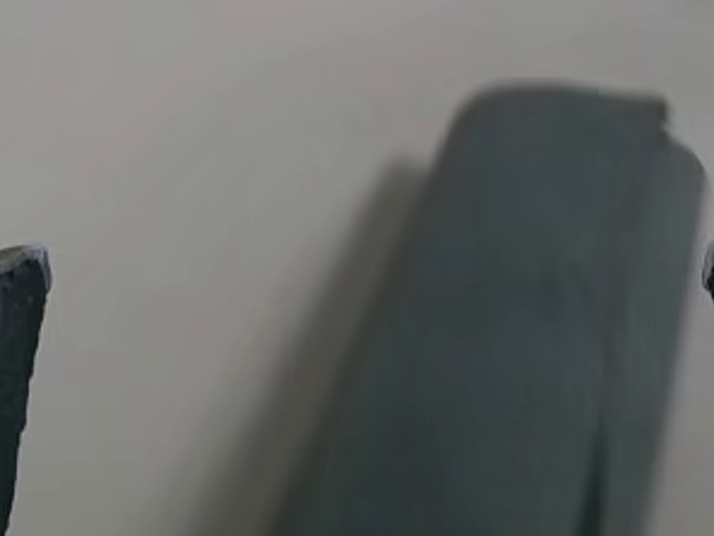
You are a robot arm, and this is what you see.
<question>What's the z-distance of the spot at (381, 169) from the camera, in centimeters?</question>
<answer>24.8cm</answer>
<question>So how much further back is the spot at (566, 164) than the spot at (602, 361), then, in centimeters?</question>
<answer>3.7cm</answer>
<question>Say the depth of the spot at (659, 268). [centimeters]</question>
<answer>19.7cm</answer>
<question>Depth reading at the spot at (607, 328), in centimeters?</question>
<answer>17.4cm</answer>
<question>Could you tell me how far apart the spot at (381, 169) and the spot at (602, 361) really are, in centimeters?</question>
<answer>9.7cm</answer>
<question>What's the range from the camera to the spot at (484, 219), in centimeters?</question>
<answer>19.3cm</answer>
